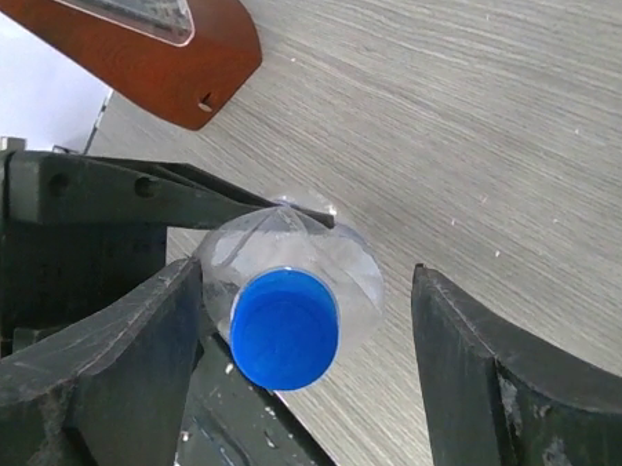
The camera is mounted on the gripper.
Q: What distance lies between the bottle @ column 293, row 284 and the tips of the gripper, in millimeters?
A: About 15 mm.
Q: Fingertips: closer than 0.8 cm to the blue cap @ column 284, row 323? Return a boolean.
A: False
